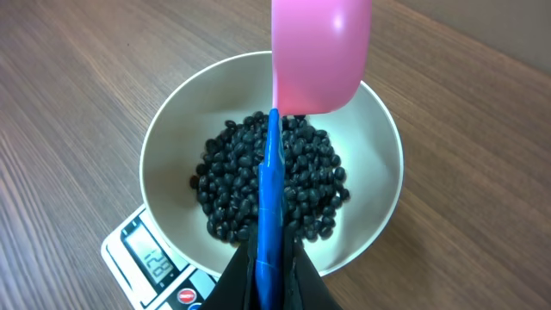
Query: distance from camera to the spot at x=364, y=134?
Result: Around 21.1 centimeters
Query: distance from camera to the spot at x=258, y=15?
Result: Around 39.7 centimeters
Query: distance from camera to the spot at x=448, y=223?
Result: Around 24.9 centimeters
